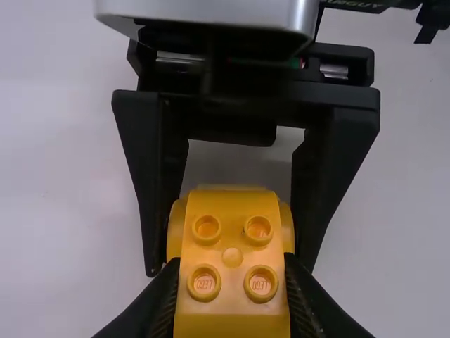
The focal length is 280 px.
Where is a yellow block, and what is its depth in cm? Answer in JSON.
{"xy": [230, 235], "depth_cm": 9.0}
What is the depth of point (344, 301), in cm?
13.0
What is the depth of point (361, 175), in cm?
17.2
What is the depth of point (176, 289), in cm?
7.5
